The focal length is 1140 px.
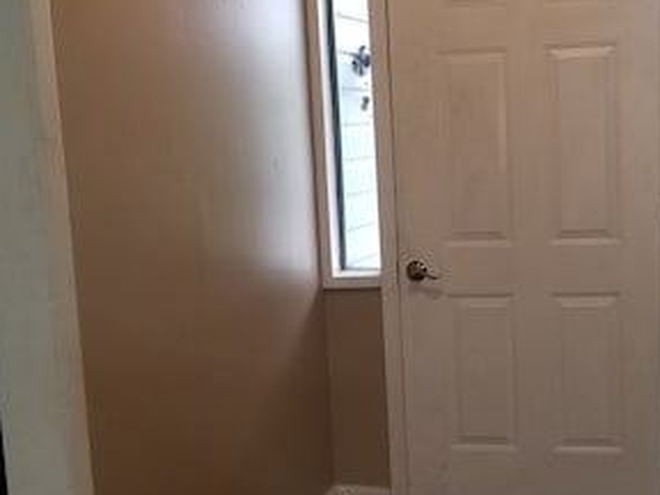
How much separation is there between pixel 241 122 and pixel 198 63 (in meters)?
0.32

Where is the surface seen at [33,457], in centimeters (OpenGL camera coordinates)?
(-61, -44, -241)

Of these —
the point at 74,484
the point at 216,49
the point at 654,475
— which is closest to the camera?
the point at 74,484

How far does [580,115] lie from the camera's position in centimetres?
376

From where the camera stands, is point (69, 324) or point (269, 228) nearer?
point (69, 324)

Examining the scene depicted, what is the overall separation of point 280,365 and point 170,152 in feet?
3.31

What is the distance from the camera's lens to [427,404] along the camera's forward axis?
13.3 feet

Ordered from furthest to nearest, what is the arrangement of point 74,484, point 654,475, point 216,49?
point 654,475, point 216,49, point 74,484

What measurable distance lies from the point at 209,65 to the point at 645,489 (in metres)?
2.06

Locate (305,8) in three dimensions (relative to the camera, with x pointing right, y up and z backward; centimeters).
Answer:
(-8, 82, -398)

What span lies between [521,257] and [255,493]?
1.22 m

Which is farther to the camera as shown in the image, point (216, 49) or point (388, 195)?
point (388, 195)

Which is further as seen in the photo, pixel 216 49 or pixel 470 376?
pixel 470 376

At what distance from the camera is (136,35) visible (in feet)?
9.07

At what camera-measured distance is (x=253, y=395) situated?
3.45 m

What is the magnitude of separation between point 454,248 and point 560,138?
0.52m

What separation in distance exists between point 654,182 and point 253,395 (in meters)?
1.48

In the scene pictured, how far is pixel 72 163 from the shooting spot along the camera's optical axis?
2.47m

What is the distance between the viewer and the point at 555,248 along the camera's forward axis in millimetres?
3838

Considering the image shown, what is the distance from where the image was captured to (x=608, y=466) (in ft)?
12.7

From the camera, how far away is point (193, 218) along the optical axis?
305 cm

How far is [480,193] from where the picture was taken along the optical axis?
3899 millimetres

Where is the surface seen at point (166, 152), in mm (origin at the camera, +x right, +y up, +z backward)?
(-403, 234, -2898)
